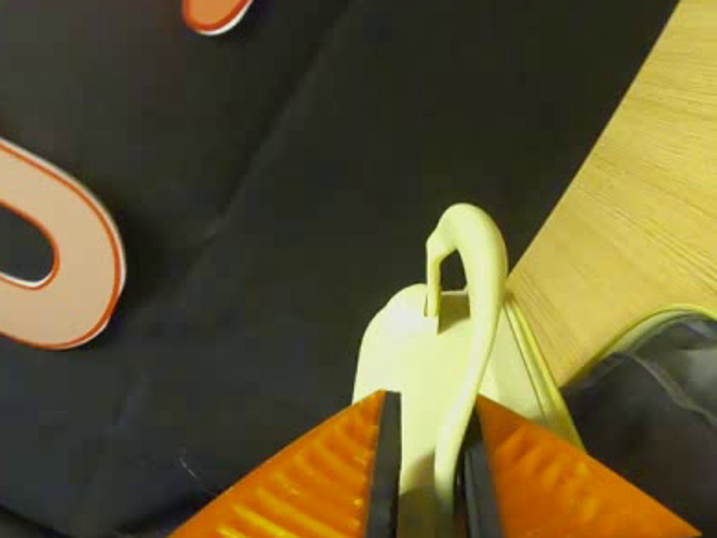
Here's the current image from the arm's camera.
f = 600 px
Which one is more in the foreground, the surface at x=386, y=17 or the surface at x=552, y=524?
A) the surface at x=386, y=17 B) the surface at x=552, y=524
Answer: B
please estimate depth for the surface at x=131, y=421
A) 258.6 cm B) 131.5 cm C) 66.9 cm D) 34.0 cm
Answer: C
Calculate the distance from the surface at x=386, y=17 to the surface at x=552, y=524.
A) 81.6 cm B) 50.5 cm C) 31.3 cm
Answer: B
